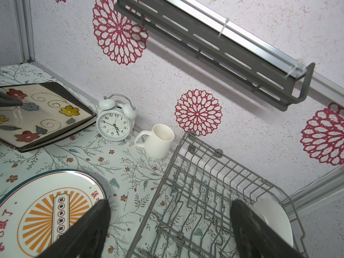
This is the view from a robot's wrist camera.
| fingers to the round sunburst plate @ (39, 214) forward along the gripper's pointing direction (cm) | 10.8 |
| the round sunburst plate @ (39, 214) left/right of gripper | left |
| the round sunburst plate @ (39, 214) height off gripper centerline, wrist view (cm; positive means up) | -17.0 |
